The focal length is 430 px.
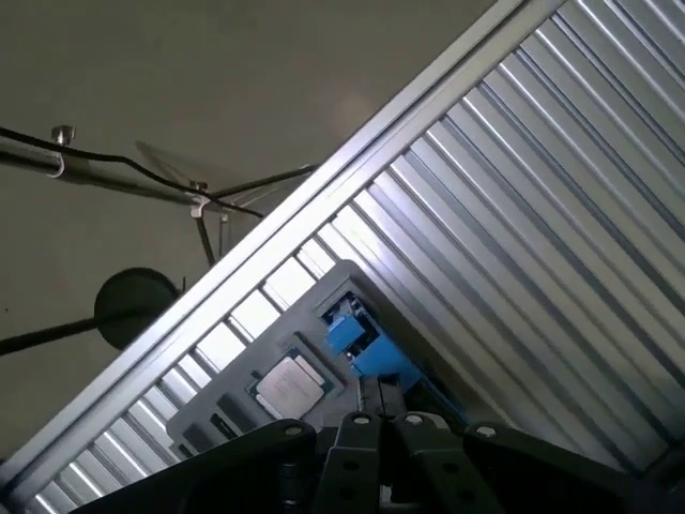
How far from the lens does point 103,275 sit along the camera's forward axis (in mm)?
1157

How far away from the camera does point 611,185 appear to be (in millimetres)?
346

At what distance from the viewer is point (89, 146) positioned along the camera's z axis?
3.821 ft

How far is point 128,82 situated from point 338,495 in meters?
1.35

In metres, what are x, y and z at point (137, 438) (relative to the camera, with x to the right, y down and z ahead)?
(-0.169, 0.145, 0.346)

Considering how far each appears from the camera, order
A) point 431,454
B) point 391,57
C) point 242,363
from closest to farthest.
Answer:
point 431,454
point 242,363
point 391,57

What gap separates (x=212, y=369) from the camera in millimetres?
348

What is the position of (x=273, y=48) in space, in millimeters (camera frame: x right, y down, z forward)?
(-188, -588, 1157)

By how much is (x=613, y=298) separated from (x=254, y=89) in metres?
1.06

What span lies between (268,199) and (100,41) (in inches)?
25.98

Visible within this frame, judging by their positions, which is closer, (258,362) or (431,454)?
(431,454)

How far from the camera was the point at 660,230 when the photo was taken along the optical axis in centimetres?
34.4

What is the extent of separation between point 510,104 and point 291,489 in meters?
0.34

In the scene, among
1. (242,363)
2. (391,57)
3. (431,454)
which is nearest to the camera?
(431,454)

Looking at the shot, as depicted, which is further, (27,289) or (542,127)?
(27,289)

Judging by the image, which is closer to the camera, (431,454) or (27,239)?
(431,454)

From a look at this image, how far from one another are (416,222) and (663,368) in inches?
9.29

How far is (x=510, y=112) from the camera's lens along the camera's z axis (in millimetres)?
350

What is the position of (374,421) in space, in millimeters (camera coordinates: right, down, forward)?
(9, 44, 117)

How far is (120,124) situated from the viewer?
116.3cm

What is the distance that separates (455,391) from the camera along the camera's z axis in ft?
1.13

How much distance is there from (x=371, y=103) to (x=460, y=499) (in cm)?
117.5

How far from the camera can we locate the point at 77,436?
34.7 centimetres
